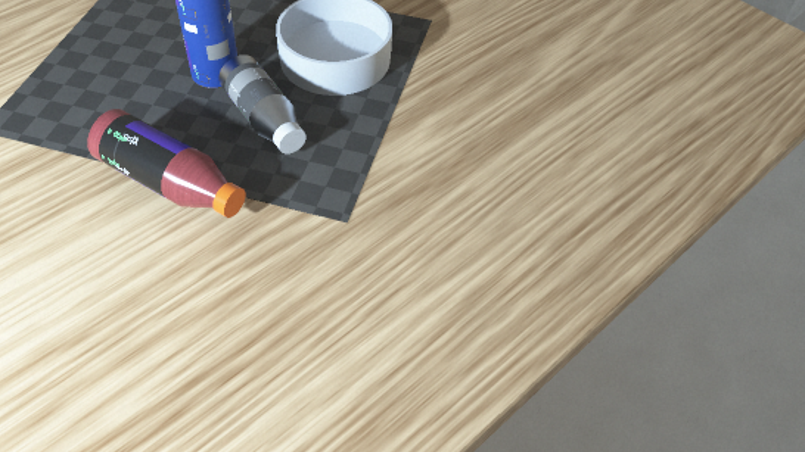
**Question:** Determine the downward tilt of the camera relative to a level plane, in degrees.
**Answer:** 52

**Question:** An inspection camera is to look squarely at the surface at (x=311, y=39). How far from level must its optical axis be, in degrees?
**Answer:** 90

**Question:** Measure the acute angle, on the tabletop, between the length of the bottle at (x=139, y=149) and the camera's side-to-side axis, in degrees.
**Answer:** 32

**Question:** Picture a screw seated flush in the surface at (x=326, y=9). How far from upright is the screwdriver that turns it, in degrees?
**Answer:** 89

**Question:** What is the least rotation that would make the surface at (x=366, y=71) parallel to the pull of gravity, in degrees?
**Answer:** 1

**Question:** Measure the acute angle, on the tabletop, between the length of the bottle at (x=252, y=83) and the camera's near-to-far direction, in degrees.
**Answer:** 37

